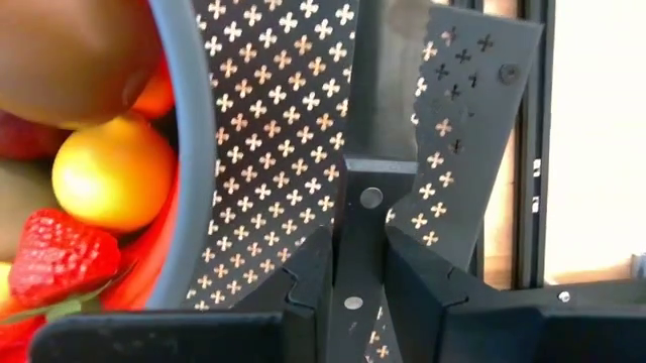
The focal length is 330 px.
I'd like the distance from the camera to the spot at pixel (627, 116). Give it in millimeters.
The spot at pixel (627, 116) has a depth from the camera of 264 millimetres.
the spot at pixel (232, 276) further than 350 millimetres from cam
no
Distance of the strawberry at (56, 256) from the lens? Give it in millimeters.
The strawberry at (56, 256) lies at roughly 108 millimetres from the camera.
Okay, the spot at pixel (181, 280) versus the spot at pixel (28, 261): which one's closer to the camera?
Out of the spot at pixel (181, 280) and the spot at pixel (28, 261), closest to the camera is the spot at pixel (181, 280).
Say whether the spot at pixel (369, 21) sits closer to the lens than the spot at pixel (45, 225) does.
yes
